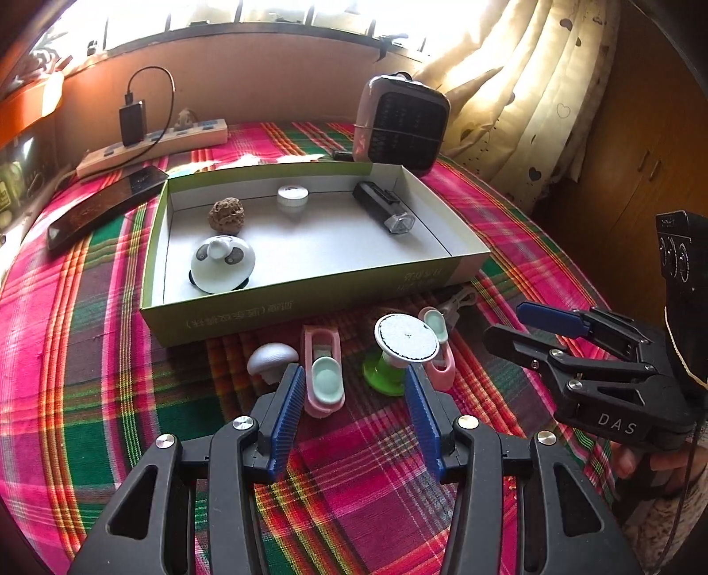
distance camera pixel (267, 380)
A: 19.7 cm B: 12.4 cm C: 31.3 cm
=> B
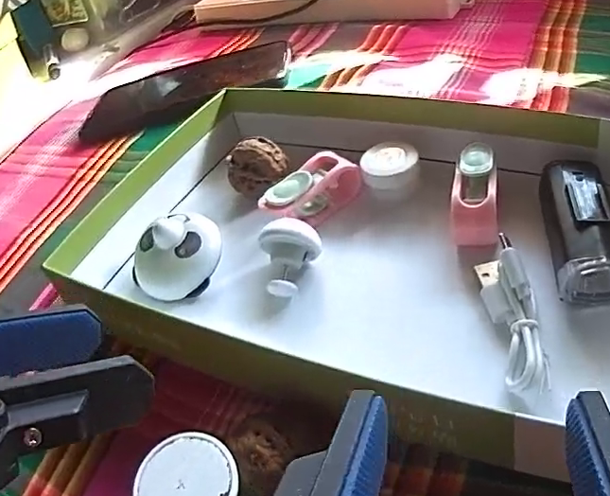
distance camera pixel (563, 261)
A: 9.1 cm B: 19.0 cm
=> B
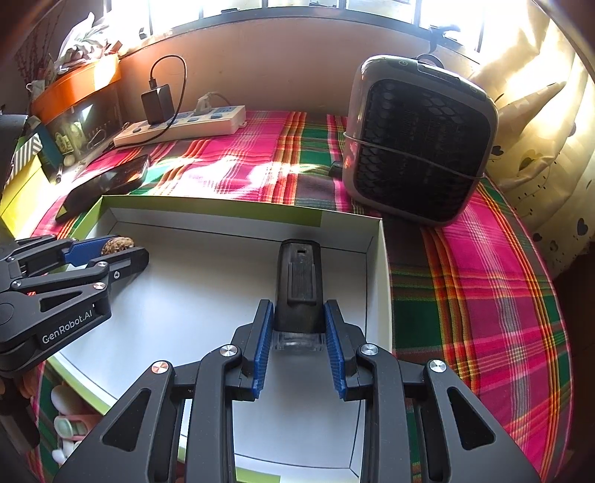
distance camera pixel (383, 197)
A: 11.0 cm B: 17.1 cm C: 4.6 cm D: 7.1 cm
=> B
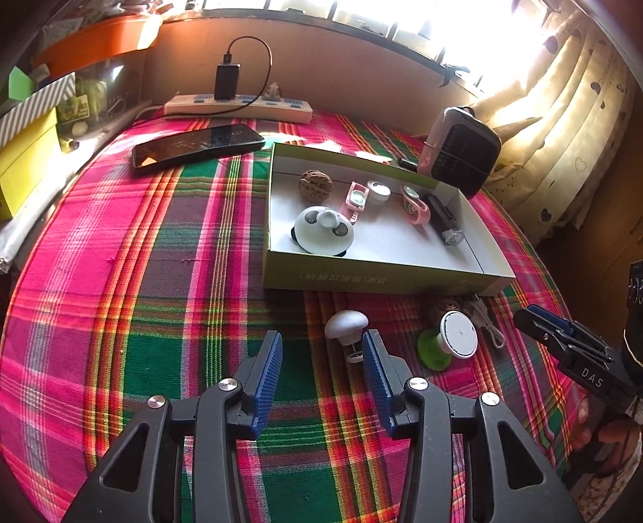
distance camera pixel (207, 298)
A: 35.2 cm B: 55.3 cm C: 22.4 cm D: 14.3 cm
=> D
